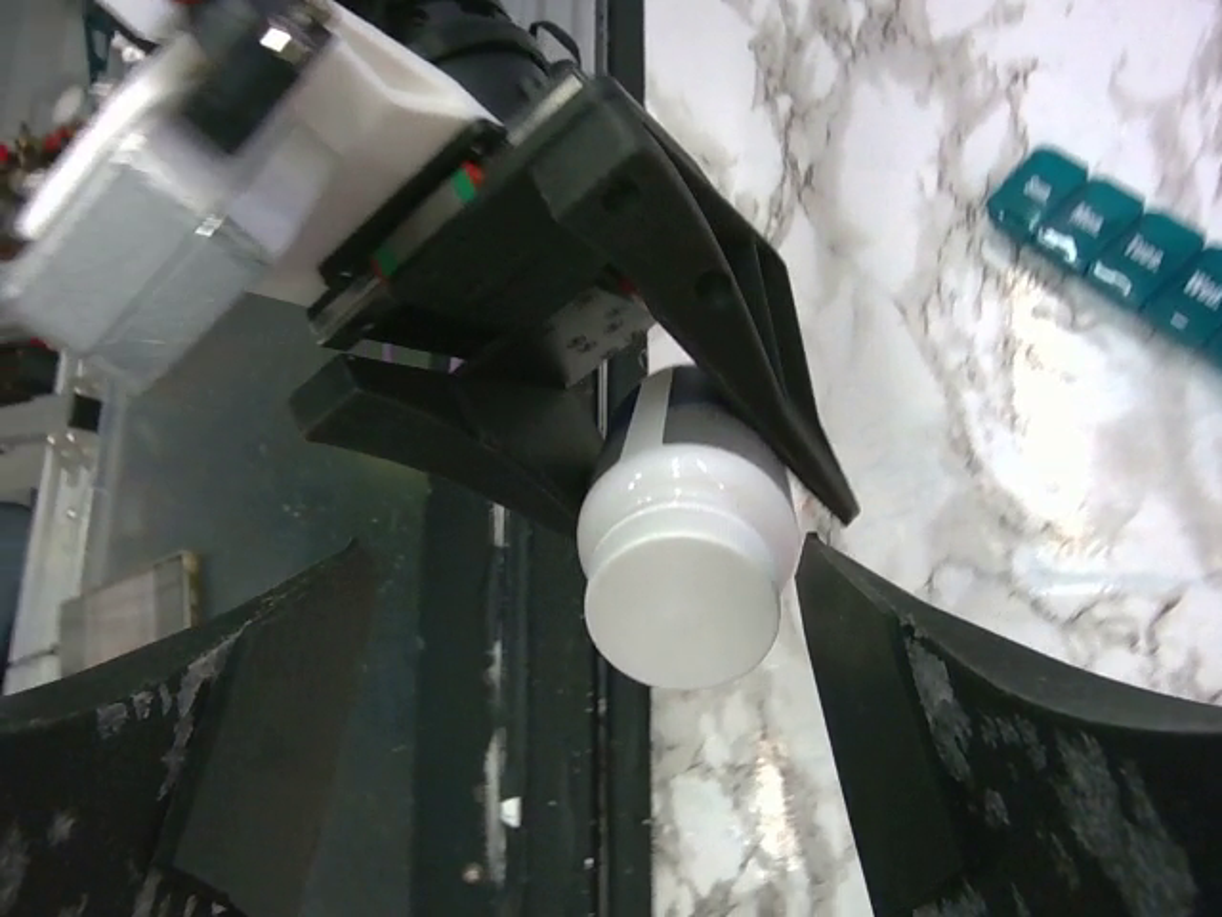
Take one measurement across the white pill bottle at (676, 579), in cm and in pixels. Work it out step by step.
Actual size ≈ 6.8 cm
Edge pixels: (647, 682), (727, 405)
Size in pixels = √((727 - 647)² + (682 - 405)²) = 288 px
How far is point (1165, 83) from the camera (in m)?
0.36
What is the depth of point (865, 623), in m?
0.11
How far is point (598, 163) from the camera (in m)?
0.13
